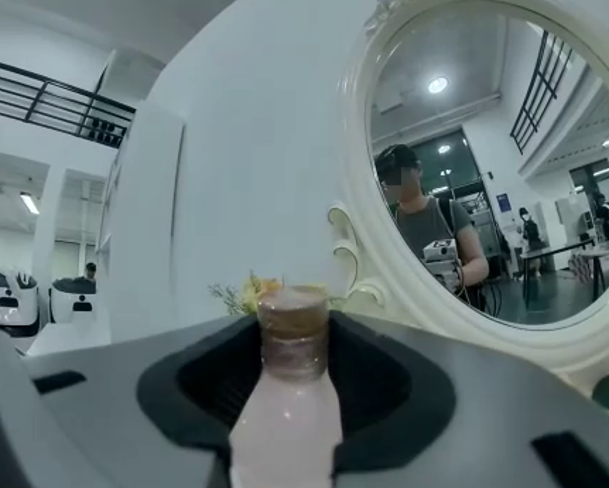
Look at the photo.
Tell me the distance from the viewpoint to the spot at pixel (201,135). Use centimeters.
The spot at pixel (201,135) sits about 76.2 centimeters away.

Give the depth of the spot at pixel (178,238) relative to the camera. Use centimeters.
It's 78.1 centimeters away.

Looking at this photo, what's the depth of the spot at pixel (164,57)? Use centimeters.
Looks like 239.4 centimeters.

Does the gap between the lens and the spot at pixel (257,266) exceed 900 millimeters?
no

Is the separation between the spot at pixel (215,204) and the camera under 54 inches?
yes

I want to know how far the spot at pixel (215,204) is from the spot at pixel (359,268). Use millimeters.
Close to 504 millimeters.

